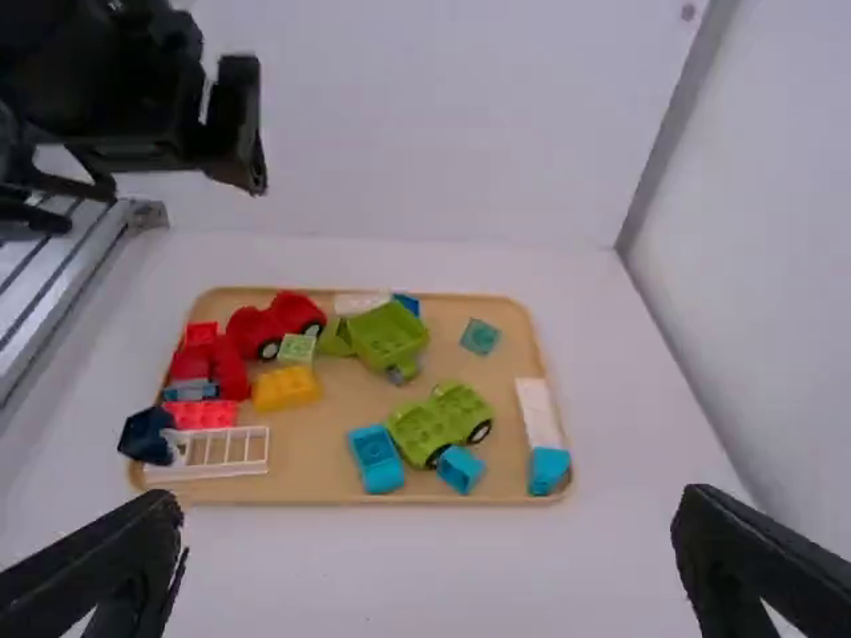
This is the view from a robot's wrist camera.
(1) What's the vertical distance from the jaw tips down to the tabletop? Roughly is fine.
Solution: 315 mm
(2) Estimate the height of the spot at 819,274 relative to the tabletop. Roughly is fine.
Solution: 175 mm
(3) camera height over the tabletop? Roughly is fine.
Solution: 405 mm
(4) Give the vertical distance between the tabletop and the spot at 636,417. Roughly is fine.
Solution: 0 mm
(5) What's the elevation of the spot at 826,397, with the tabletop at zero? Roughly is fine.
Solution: 106 mm
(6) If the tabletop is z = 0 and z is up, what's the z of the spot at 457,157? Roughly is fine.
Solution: 122 mm
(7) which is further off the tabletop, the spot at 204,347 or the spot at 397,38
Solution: the spot at 397,38
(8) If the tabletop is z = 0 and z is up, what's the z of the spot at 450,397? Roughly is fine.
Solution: 25 mm
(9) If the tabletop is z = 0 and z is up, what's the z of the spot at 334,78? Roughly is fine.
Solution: 205 mm
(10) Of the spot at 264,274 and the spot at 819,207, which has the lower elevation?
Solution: the spot at 264,274
